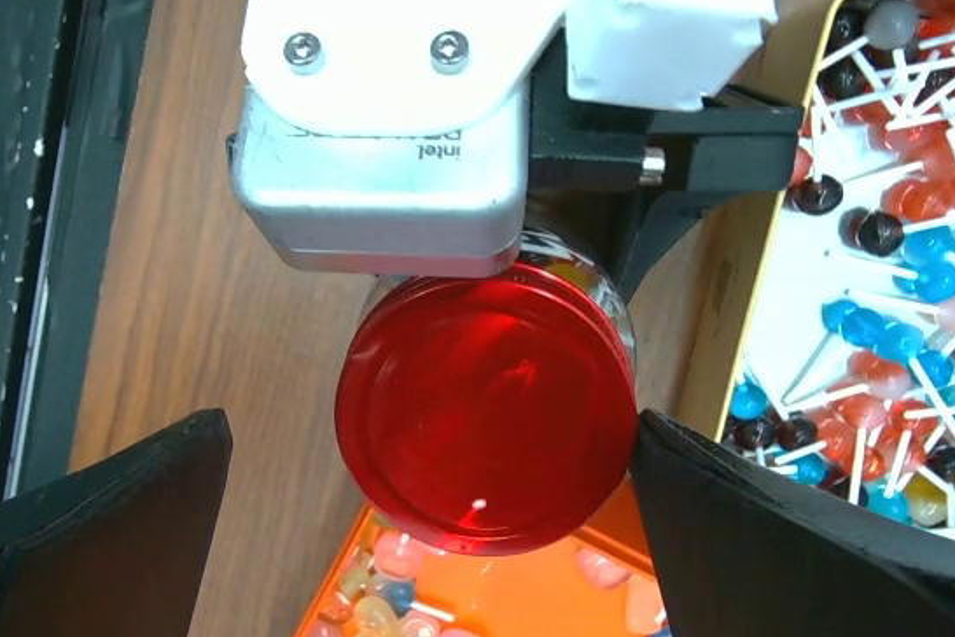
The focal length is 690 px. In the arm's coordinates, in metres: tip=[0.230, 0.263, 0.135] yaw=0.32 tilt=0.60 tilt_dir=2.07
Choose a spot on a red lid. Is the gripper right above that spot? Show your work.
Red lid: at (488, 413)
Where the gripper would land: (423, 424)
Offset right in the image ≈ 0.015 m
Offset up in the image ≈ 0.007 m
Image right, in the arm's axes = (cos(yaw), sin(yaw)) = (cos(0.32), sin(0.32)) = (0.949, 0.315)
Image up, in the arm's axes = (-sin(yaw), cos(yaw)) = (-0.315, 0.949)
Move = offset right * image right + offset up * image up = 0.015 * (0.949, 0.315) + 0.007 * (-0.315, 0.949) = (0.012, 0.011) m
Target = tip + move = (0.230, 0.263) + (0.012, 0.011) = (0.242, 0.274) m
Length of the move = sqrt(0.012^2 + 0.011^2) = 0.016 m
Lined up (within 0.02 m)? 0.016 < 0.02, so yes
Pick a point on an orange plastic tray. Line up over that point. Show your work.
Orange plastic tray: at (546, 620)
Where the gripper would land: (423, 424)
Offset right in the image ≈ 0.039 m
Offset up in the image ≈ -0.143 m
Image right, in the arm's axes = (cos(yaw), sin(yaw)) = (cos(0.32), sin(0.32)) = (0.949, 0.315)
Image up, in the arm's axes = (-sin(yaw), cos(yaw)) = (-0.315, 0.949)
Move = offset right * image right + offset up * image up = 0.039 * (0.949, 0.315) + (-0.143) * (-0.315, 0.949) = (0.082, -0.123) m
Target = tip + move = (0.230, 0.263) + (0.082, -0.123) = (0.312, 0.140) m
Length of the move = sqrt(0.082^2 + (-0.123)^2) = 0.148 m
Lined up already (within 0.02 m)? 0.148 >= 0.02, so no
